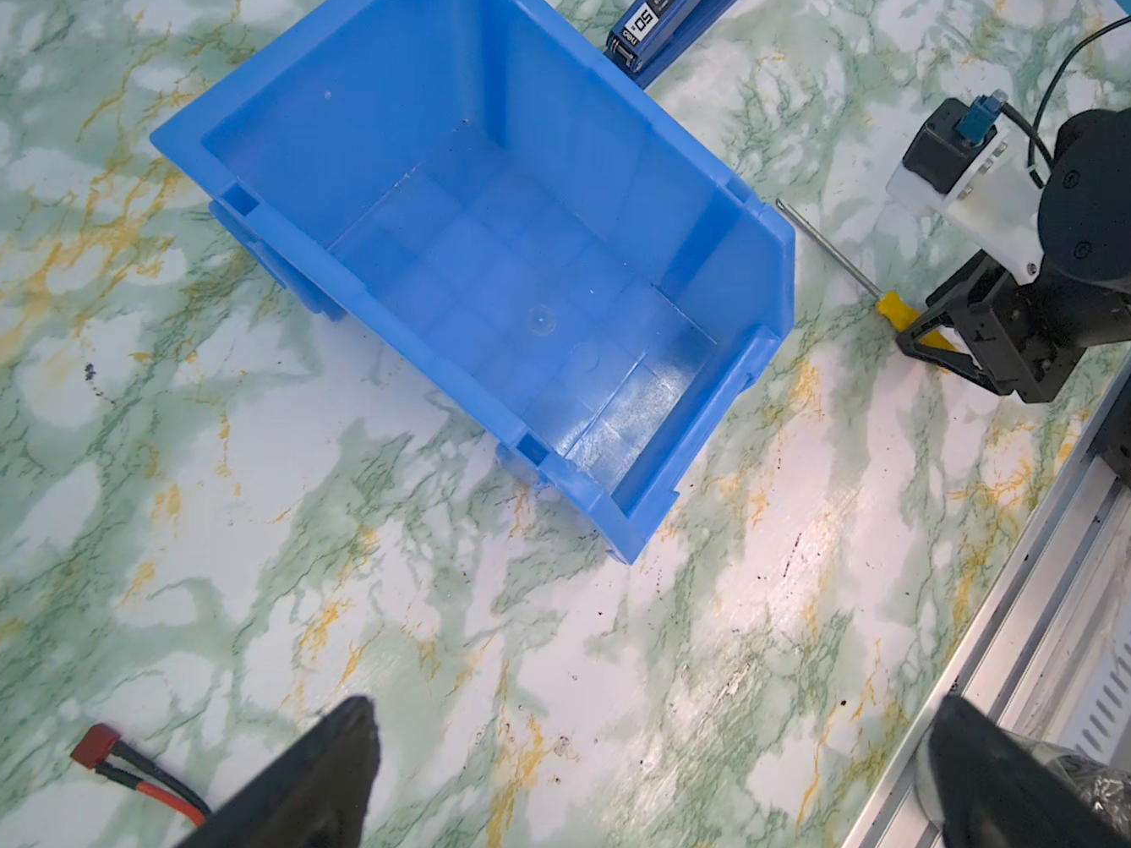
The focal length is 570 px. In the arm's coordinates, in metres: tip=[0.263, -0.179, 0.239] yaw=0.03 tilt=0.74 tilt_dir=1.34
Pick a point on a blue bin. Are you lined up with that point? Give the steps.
Blue bin: pixel (432, 155)
Going straight down, the gripper lands at: (541, 608)
Offset right in the image ≈ -0.076 m
Offset up in the image ≈ 0.242 m
Image right, in the arm's axes = (cos(yaw), sin(yaw)) = (cos(0.03), sin(0.03)) = (1.000, 0.030)
Image up, in the arm's axes = (-sin(yaw), cos(yaw)) = (-0.030, 1.000)
Move = offset right × image right + offset up × image up = -0.076 × (1.000, 0.030) + 0.242 × (-0.030, 1.000) = (-0.083, 0.240) m
Target = tip + move = (0.263, -0.179) + (-0.083, 0.240) = (0.180, 0.061) m
Distance to move = √((-0.083)² + 0.240²) = 0.254 m
Lined up (within 0.02 m)? 0.254 ≥ 0.02, so no
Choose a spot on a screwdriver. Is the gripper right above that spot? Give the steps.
Screwdriver: pixel (888, 303)
Going straight down, the gripper lands at: (541, 608)
Offset right in the image ≈ 0.226 m
Offset up in the image ≈ 0.181 m
Image right, in the arm's axes = (cos(yaw), sin(yaw)) = (cos(0.03), sin(0.03)) = (1.000, 0.030)
Image up, in the arm's axes = (-sin(yaw), cos(yaw)) = (-0.030, 1.000)
Move = offset right × image right + offset up × image up = 0.226 × (1.000, 0.030) + 0.181 × (-0.030, 1.000) = (0.221, 0.188) m
Target = tip + move = (0.263, -0.179) + (0.221, 0.188) = (0.484, 0.009) m
Distance to move = √(0.221² + 0.188²) = 0.290 m
Lined up (within 0.02 m)? 0.290 ≥ 0.02, so no
